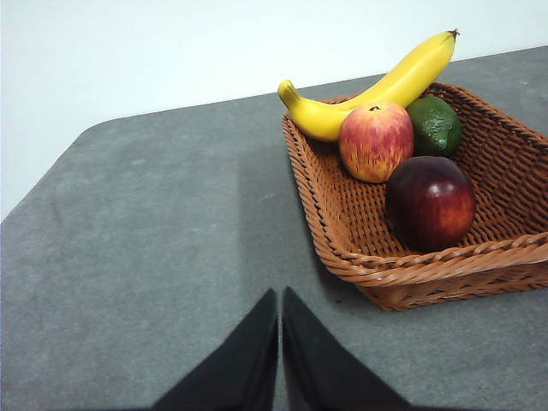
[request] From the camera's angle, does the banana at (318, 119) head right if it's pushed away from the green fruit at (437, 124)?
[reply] no
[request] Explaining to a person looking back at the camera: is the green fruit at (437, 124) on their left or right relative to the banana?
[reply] left
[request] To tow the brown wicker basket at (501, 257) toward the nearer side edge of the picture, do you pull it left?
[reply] no
